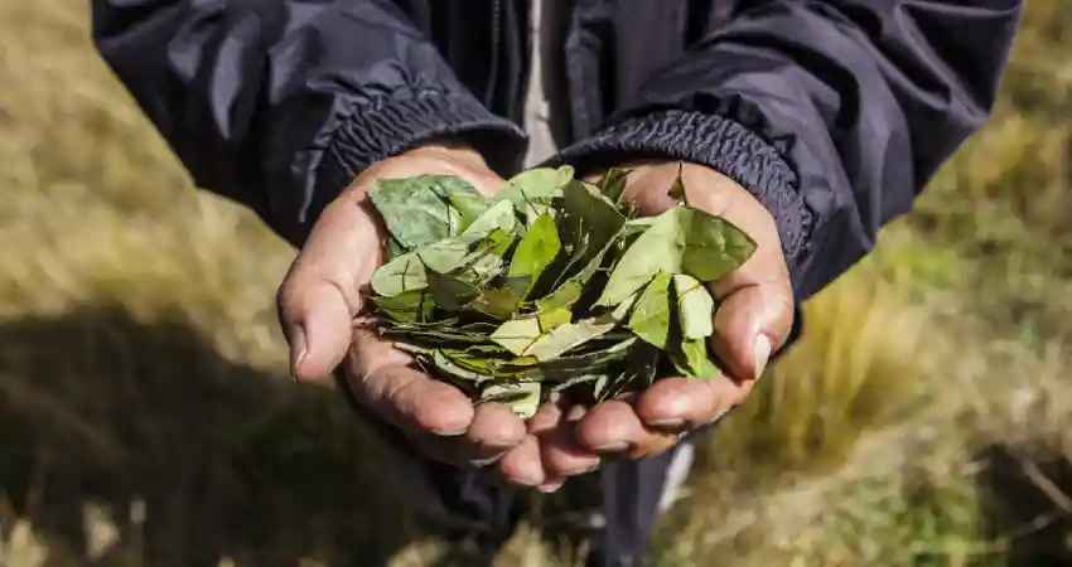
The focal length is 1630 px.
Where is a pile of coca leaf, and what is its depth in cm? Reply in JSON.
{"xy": [547, 284], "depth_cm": 66.0}
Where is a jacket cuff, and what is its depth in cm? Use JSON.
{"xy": [715, 155], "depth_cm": 66.6}
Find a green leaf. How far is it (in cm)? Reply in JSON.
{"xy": [679, 251], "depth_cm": 63.3}
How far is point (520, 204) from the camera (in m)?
0.68
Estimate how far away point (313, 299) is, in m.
0.62
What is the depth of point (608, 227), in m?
0.64
